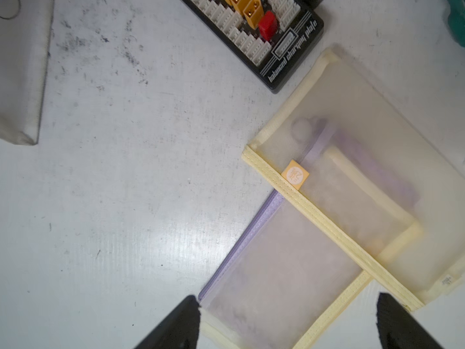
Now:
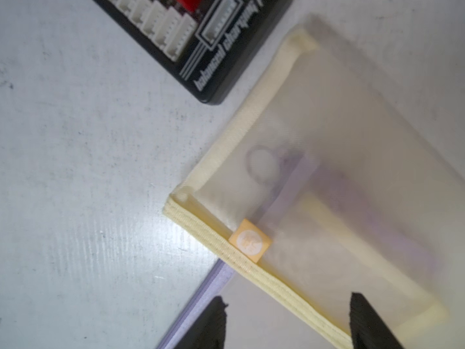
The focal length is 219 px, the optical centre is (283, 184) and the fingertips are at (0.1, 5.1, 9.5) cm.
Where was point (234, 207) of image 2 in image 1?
[284, 156]
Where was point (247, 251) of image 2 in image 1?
[293, 181]
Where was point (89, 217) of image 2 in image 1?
[181, 169]
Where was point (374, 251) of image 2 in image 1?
[374, 184]
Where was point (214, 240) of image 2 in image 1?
[272, 174]
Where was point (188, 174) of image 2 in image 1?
[256, 135]
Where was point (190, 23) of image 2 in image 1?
[268, 46]
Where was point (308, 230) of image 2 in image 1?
[331, 170]
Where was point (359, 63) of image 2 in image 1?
[362, 69]
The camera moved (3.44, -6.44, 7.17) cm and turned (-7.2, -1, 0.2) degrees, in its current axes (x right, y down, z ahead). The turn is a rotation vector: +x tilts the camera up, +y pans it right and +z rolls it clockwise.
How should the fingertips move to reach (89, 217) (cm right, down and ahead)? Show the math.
Match in image 1: (181, 169)
Lens distortion: small
With the camera's turn undone = (181, 169) rotated by (7.2, 1, -0.2) degrees = (184, 142)
Parallax in x = 184 - 89 = 95 px
Pixels from centre = 184 - 283 = -99 px
Depth = (focal length × move right - pixels from centre × move ahead) / parallax = (219 × 3.44 - (-99) × 7.17) / 95 = (753.36 - (-709.83)) / 95 = 1463.19 / 95 = 15.4 cm
Right of the camera = (x - centre x) × depth / focal length = (89 - 283) × 15.4 / 219 = -13.6 cm
Down from the camera = (y - centre y) × depth / focal length = (217 - 184) × 15.4 / 219 = 2.3 cm
Offset = (right, down, depth) - fingertips = (-13.6, 2.3, 15.4) - (0.1, 5.1, 9.5) = (-13.7, -2.8, 5.9) cm
Between the fingers? no
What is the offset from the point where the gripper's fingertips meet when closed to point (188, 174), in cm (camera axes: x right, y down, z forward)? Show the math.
Match in image 1: (256, 135)
Lens distortion: small
With the camera's turn undone = (256, 135) rotated by (7.2, 1, -0.2) degrees = (259, 105)
Parallax in x = 259 - 188 = 71 px
Pixels from centre = 259 - 283 = -24 px
Depth = (focal length × move right - pixels from centre × move ahead) / parallax = (219 × 3.44 - (-24) × 7.17) / 71 = (753.36 - (-172.08)) / 71 = 925.44 / 71 = 13.0 cm
Right of the camera = (x - centre x) × depth / focal length = (188 - 283) × 13.0 / 219 = -5.6 cm
Down from the camera = (y - centre y) × depth / focal length = (174 - 184) × 13.0 / 219 = -0.6 cm
Offset = (right, down, depth) - fingertips = (-5.6, -0.6, 13.0) - (0.1, 5.1, 9.5) = (-5.7, -5.7, 3.5) cm
Between the fingers? no
